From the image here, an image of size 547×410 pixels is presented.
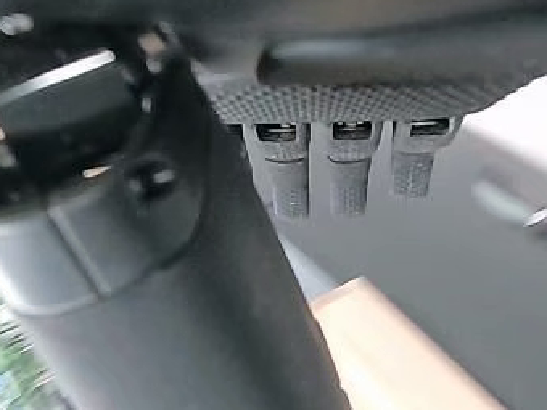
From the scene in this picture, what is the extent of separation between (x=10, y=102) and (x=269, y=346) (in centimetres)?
4.7

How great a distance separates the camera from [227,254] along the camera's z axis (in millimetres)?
66

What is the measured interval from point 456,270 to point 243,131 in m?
0.43

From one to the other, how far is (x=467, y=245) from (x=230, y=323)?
1.692 feet

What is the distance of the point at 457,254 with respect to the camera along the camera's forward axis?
52.0 centimetres

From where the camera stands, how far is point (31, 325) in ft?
0.21

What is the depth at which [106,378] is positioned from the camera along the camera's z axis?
0.214 feet

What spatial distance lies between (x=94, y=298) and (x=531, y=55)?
0.06m

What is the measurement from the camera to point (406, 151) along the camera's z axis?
5.47 inches

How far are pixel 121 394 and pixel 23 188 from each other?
0.099ft

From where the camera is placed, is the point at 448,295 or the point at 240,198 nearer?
the point at 240,198

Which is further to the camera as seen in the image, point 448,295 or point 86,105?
point 448,295

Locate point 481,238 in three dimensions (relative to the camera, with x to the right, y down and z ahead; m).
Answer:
(0.236, 0.037, 0.541)

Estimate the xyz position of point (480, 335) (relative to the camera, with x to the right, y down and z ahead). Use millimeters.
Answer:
(192, 120, 433)

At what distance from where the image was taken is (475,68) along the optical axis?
0.06 metres

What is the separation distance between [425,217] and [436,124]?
47.0 centimetres

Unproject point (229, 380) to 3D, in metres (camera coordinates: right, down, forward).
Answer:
(-0.007, 0.026, 0.070)

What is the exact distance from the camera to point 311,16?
0.06 metres

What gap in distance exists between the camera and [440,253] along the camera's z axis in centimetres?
52.1

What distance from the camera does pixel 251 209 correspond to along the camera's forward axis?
71 mm
